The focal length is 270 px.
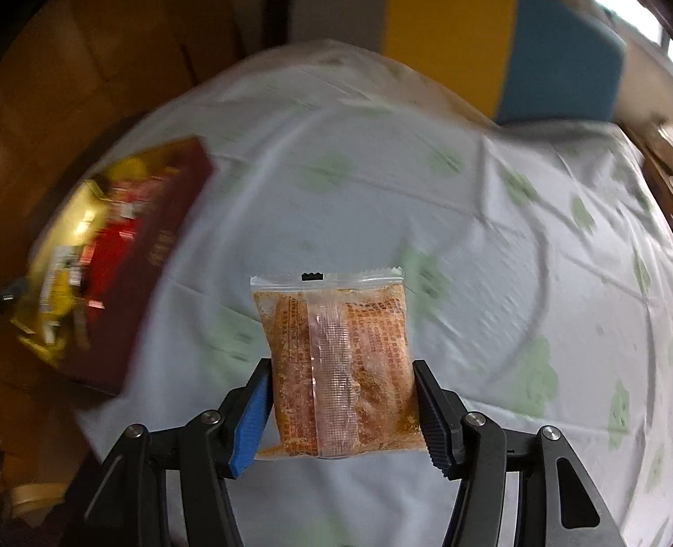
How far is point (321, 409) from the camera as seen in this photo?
0.295 feet

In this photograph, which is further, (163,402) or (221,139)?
(221,139)

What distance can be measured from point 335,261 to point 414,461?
0.500 feet

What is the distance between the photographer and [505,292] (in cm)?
18.8

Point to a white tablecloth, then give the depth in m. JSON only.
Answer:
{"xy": [455, 230], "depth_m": 0.221}

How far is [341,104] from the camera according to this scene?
1.147 feet

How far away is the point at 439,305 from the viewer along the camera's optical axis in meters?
0.187

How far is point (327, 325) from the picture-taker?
0.105 m

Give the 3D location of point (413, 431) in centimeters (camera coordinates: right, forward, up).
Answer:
(2.9, 8.9, -6.0)

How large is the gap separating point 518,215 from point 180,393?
335 mm

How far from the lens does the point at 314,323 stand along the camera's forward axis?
0.347ft

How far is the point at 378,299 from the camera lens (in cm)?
11.6

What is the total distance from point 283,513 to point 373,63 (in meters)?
0.944

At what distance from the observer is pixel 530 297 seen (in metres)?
0.183

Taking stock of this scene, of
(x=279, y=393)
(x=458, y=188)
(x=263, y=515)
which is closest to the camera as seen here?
(x=279, y=393)

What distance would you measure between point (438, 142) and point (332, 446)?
326 millimetres

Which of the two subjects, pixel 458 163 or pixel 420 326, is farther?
pixel 458 163

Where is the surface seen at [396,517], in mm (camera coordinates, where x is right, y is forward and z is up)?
(35, 112, -145)
